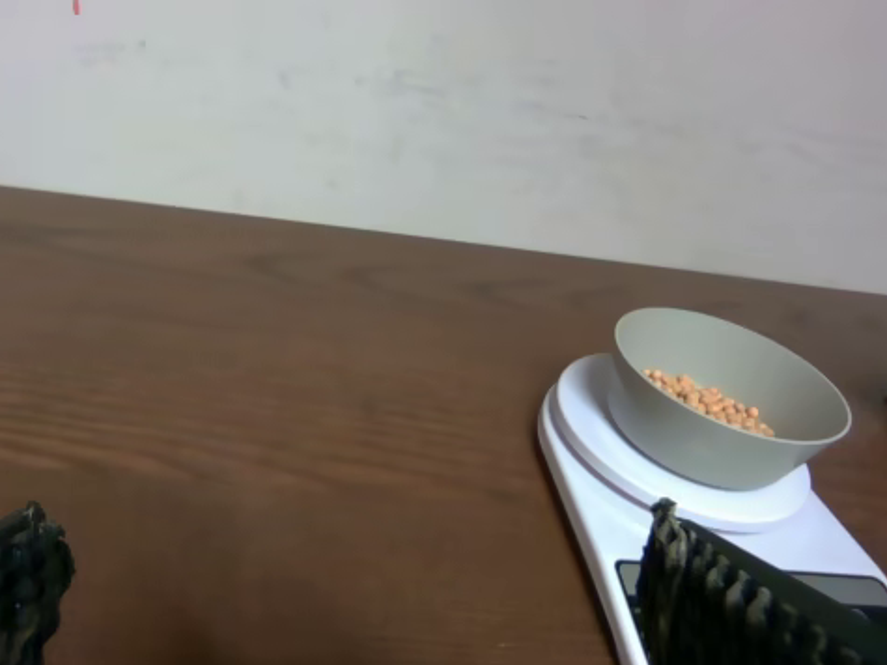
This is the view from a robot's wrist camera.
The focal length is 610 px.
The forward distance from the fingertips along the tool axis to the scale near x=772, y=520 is 16.1 centimeters.
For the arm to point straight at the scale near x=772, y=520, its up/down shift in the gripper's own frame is 14.4 centimeters down.
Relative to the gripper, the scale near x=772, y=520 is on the right.
